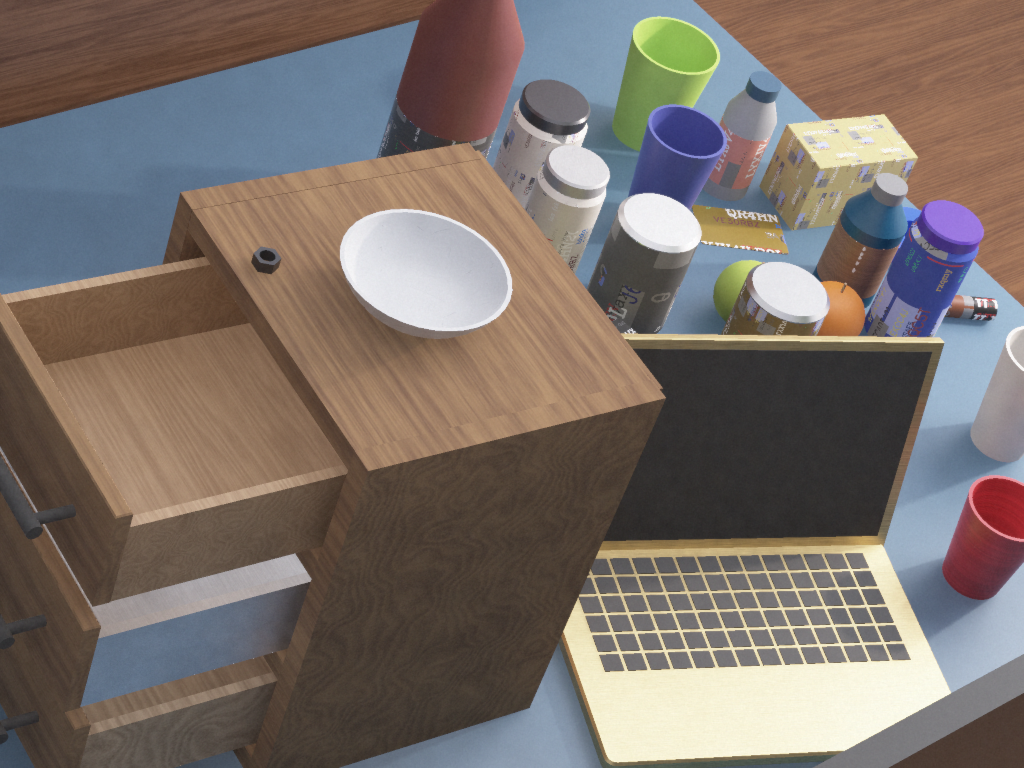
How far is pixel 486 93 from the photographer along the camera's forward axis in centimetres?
216.0

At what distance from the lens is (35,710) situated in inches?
69.97

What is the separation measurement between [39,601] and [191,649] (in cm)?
10.4

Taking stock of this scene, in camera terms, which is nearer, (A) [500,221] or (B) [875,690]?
(A) [500,221]

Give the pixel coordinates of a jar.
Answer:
(926,272)

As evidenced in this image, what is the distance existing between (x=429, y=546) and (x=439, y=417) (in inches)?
3.87

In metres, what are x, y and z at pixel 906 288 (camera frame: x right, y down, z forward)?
(0.345, -0.084, 2.345)

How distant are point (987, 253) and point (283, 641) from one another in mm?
2410

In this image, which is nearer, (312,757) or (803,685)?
(312,757)

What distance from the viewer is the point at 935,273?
232.4 cm

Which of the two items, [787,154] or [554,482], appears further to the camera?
[787,154]

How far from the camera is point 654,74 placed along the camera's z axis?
8.009 feet

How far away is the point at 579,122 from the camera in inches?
90.24

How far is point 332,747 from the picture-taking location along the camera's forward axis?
1.868 meters

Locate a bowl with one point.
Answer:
(424, 273)

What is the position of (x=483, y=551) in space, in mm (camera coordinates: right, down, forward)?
(-19, 111, 1784)

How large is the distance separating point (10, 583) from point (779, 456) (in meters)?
0.659

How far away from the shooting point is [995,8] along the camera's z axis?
177.74 inches

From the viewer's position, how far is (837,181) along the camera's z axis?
246.3 centimetres
